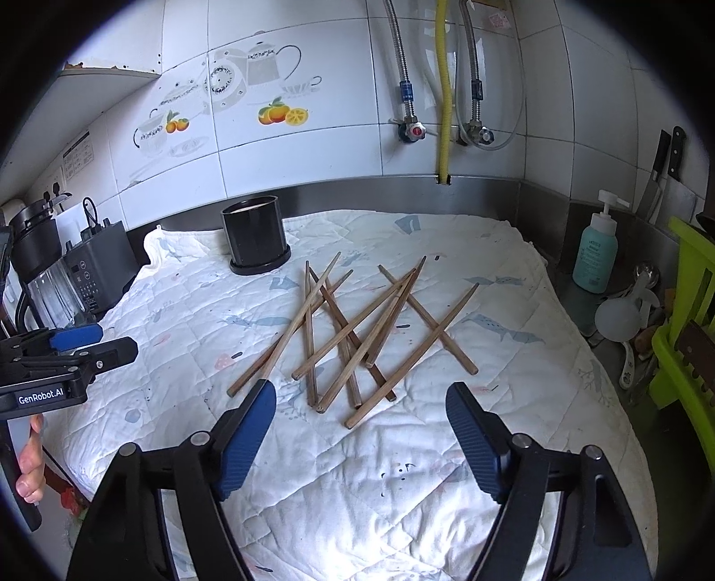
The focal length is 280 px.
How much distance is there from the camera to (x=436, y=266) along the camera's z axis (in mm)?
396

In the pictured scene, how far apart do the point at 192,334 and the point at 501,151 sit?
65.8cm

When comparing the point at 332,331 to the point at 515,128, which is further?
the point at 515,128

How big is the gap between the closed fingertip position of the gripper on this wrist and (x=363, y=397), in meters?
0.097

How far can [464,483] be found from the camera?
0.143 meters

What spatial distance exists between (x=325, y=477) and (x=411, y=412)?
0.271 feet

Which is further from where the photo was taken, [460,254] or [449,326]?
[460,254]

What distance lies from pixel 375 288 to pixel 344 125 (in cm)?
33.7

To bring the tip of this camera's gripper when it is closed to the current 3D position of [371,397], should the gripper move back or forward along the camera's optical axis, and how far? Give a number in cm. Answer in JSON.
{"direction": "forward", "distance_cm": 8.1}

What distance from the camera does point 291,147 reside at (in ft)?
1.513

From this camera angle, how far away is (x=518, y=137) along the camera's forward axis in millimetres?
437

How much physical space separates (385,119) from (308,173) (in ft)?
0.619

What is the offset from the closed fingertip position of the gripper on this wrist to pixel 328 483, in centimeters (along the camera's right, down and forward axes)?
(-2.2, 8.2, 3.0)

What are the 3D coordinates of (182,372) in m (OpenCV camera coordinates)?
(-0.196, 0.071, 0.253)

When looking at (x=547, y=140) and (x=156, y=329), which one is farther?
(x=547, y=140)

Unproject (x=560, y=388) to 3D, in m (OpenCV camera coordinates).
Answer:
(0.185, 0.073, 0.194)

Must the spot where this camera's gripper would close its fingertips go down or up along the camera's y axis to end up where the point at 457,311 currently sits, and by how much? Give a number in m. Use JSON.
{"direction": "up", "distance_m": 0.034}

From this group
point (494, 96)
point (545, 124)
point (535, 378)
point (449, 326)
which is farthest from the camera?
point (494, 96)

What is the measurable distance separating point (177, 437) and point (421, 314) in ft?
0.920

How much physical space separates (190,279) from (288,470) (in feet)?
1.400

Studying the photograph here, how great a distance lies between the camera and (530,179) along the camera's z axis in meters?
0.469

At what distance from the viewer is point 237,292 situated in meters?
0.389

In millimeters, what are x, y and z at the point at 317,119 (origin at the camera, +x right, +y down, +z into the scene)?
(-81, -364, 431)

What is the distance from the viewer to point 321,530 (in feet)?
0.425

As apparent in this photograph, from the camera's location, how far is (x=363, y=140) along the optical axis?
0.460 metres

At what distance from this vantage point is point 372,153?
476 millimetres

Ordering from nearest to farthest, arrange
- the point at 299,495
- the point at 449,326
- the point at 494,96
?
the point at 299,495 → the point at 449,326 → the point at 494,96
